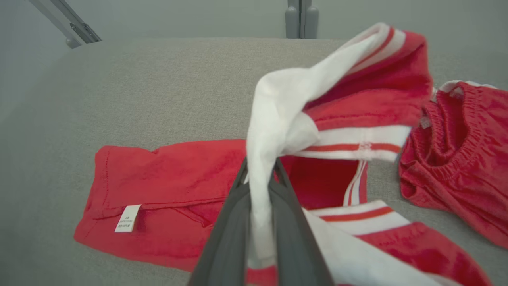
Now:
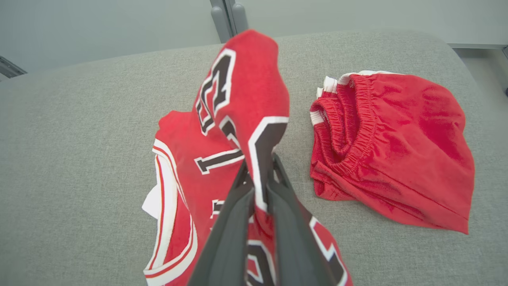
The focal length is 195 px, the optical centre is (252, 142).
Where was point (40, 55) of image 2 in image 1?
[118, 29]
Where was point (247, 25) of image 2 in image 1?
[317, 28]
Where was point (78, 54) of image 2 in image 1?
[151, 33]
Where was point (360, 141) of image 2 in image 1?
[467, 148]
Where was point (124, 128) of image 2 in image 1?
[208, 99]
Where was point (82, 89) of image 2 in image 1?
[169, 59]
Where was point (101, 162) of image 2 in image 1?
[183, 125]
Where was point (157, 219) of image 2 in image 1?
hidden
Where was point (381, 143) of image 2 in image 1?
[486, 155]
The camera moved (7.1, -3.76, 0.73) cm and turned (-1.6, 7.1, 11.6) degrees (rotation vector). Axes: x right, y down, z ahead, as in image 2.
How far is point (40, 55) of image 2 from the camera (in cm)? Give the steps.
In image 1: (118, 29)
Lens distortion: too large to triangulate
Depth by eye ≈ 77.2 cm
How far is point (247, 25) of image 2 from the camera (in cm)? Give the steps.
In image 1: (317, 28)
Lens distortion: small
Corrected for the turn = (317, 28) rotated by (1.6, -7.1, -11.6) degrees = (268, 15)
Shift in x = 268 - 247 = 21 px
Pixels from centre = 268 - 252 = 16 px
Depth = (focal length * move right - pixels from centre * move ahead) / shift = (195 * 7.1 - 16 * 0.73) / 21 = (1384.5 - 11.68) / 21 = 1372.82 / 21 = 65.4 cm
